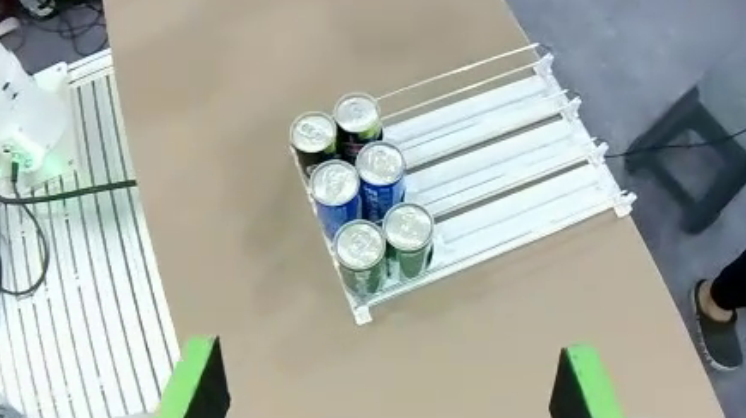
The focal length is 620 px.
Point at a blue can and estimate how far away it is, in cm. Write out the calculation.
Pixel: (383, 165)
Edge pixels: (361, 183), (404, 178)
Size in pixels = √((404 - 361)² + (183 - 178)²) = 43 px
True size ≈ 4.5 cm
Depth = focal length × true size / size in pixels = 620 × 4.5 / 43 = 64.9 cm
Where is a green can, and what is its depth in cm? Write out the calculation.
Pixel: (359, 238)
Edge pixels: (336, 258), (385, 258)
Size in pixels = 385 - 336 = 49 px
True size ≈ 4.8 cm
Depth = focal length × true size / size in pixels = 620 × 4.8 / 49 = 60.7 cm
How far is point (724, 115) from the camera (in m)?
1.36
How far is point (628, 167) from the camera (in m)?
1.76
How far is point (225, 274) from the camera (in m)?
0.75
